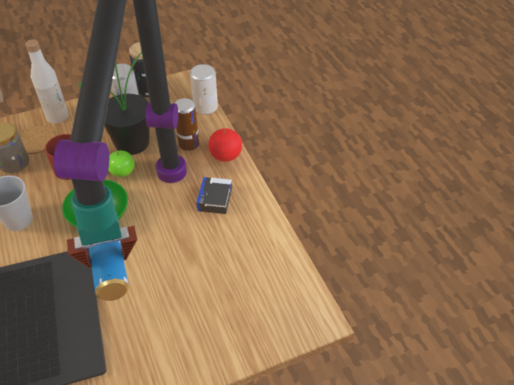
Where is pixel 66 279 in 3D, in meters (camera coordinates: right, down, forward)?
(-0.397, 0.181, 1.189)

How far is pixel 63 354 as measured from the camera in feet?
3.537

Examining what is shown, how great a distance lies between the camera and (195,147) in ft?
4.759

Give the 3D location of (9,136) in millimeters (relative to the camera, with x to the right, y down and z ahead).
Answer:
(-579, -130, 1335)

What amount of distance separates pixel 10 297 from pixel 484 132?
7.865ft

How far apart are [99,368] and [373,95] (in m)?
2.335

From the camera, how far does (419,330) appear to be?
213.1 centimetres

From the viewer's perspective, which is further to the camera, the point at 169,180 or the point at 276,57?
the point at 276,57

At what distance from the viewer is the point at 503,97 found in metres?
3.018

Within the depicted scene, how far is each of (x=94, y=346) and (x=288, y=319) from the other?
378 millimetres

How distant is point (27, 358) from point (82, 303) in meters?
0.142

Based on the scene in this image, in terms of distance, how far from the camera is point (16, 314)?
3.727 ft

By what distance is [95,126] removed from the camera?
81.2cm

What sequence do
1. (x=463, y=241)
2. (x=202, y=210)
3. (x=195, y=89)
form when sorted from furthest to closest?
(x=463, y=241)
(x=195, y=89)
(x=202, y=210)

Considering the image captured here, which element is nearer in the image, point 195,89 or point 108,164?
point 108,164

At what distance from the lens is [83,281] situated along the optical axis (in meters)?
1.184

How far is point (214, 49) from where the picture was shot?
10.894ft
